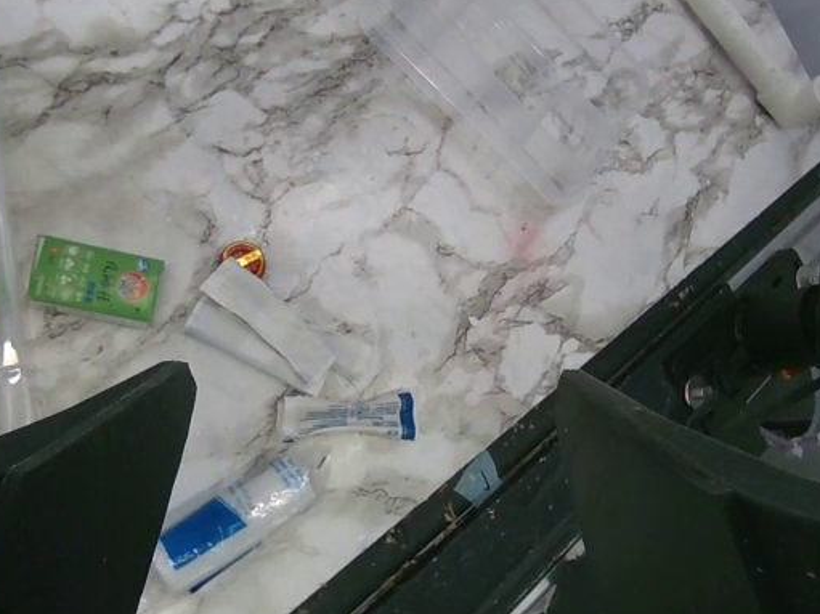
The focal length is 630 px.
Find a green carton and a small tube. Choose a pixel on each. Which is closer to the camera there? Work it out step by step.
Green carton: pixel (95, 281), depth ≈ 30.9 cm
Small tube: pixel (384, 417), depth ≈ 37.4 cm
Depths: 30.9 < 37.4
Closer: green carton
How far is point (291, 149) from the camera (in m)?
0.386
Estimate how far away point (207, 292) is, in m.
0.341
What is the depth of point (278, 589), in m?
0.341
